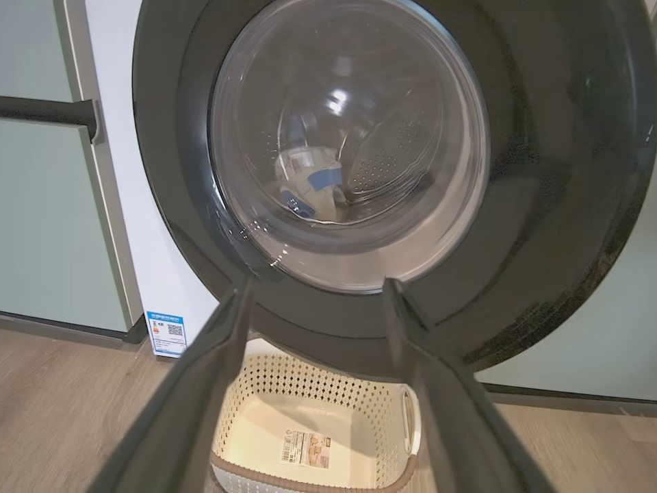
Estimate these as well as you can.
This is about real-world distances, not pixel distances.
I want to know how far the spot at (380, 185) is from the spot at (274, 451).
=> 45.6 centimetres.
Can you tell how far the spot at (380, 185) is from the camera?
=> 44.0 centimetres.
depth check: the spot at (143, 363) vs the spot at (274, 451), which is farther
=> The spot at (143, 363).
